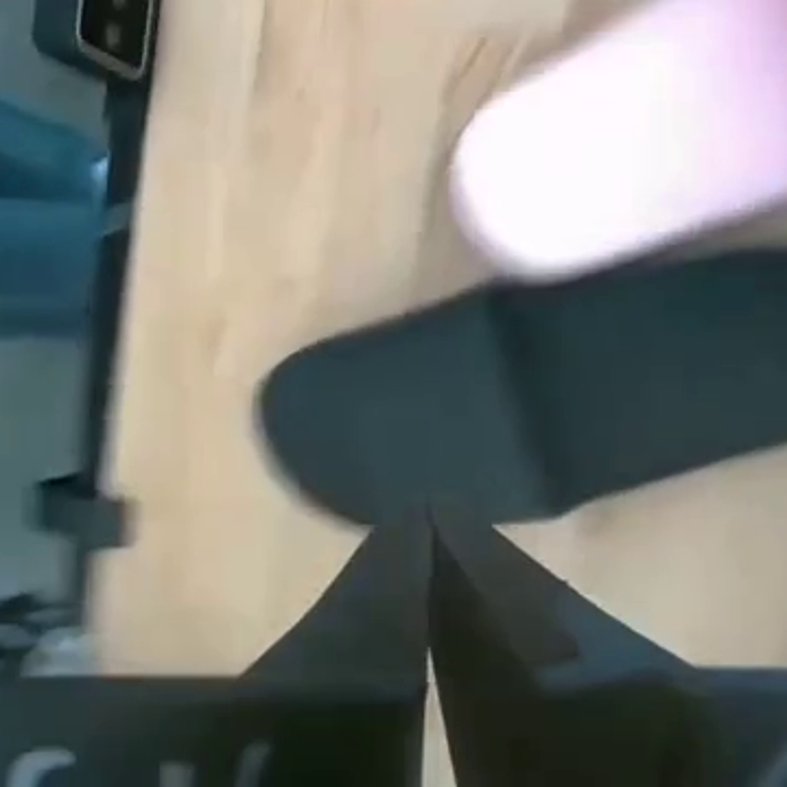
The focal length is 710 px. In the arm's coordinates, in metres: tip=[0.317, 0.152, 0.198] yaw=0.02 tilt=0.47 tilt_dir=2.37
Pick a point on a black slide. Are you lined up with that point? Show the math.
Black slide: at (578, 416)
Going straight down, the gripper lands at: (548, 426)
Offset right in the picture ≈ 0.011 m
Offset up in the picture ≈ 0.005 m
Picture right, in the arm's axes = (cos(yaw), sin(yaw)) = (cos(0.02), sin(0.02)) = (1.000, 0.020)
Picture up, in the arm's axes = (-sin(yaw), cos(yaw)) = (-0.020, 1.000)
Move = offset right * picture right + offset up * picture up = 0.011 * (1.000, 0.020) + 0.005 * (-0.020, 1.000) = (0.011, 0.005) m
Target = tip + move = (0.317, 0.152) + (0.011, 0.005) = (0.328, 0.157) m
Length of the move = sqrt(0.011^2 + 0.005^2) = 0.012 m
Lined up (within 0.02 m)? 0.012 < 0.02, so yes
